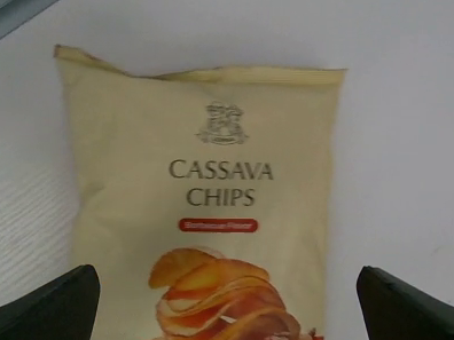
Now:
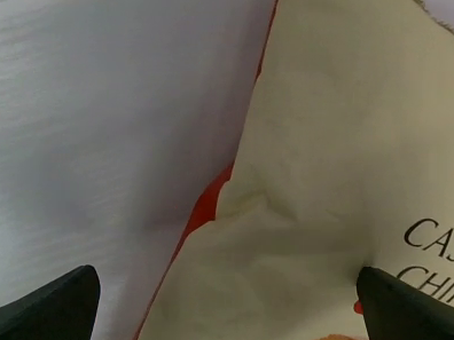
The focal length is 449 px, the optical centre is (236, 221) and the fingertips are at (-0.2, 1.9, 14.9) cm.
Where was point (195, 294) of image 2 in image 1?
[83, 248]
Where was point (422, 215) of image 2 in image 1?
[171, 160]
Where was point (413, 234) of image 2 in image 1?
[174, 171]
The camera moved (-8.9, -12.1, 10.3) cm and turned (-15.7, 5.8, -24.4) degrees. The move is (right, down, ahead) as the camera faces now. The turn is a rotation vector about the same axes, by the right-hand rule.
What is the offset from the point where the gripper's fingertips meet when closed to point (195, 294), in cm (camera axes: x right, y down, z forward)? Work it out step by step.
In image 1: (83, 248)
Lens distortion: small
With the camera's turn undone = (83, 248) rotated by (15.7, -5.8, 24.4) degrees = (54, 43)
Shift in y = 43 − 294 = -251 px
Pixels from centre = 43 − 221 = -178 px
Depth = (focal length × move down − pixels from centre × move ahead) / shift = (449 × (-12.1) − (-178) × 10.3) / (-251) = (-5432.9 − (-1833.4)) / (-251) = -3599.5 / (-251) = 14.3 cm
Right of the camera = (x − centre x) × depth / focal length = (195 − 236) × 14.3 / 449 = -1.3 cm
Down from the camera = (y − centre y) × depth / focal length = (294 − 221) × 14.3 / 449 = 2.3 cm
From the fingertips = (right, down, depth) − fingertips = (-1.3, 2.3, 14.3) − (-0.2, 1.9, 14.9) = (-1.1, 0.4, -0.6) cm
Is that point where the fingertips would close? yes
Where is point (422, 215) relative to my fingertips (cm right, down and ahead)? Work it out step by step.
In image 1: (171, 160)
Lens distortion: small
With the camera's turn undone = (171, 160) rotated by (15.7, -5.8, 24.4) degrees = (179, -7)
Shift in x = 179 − 422 = -243 px
Pixels from centre = 179 − 236 = -57 px
Depth = (focal length × move right − pixels from centre × move ahead) / shift = (449 × (-8.9) − (-57) × 10.3) / (-243) = (-3996.1 − (-587.1)) / (-243) = -3409 / (-243) = 14.0 cm
Right of the camera = (x − centre x) × depth / focal length = (422 − 236) × 14.0 / 449 = 5.8 cm
Down from the camera = (y − centre y) × depth / focal length = (215 − 221) × 14.0 / 449 = -0.2 cm
From the fingertips = (right, down, depth) − fingertips = (5.8, -0.2, 14.0) − (-0.2, 1.9, 14.9) = (6.0, -2.1, -0.9) cm
Is that point where the fingertips would close? no
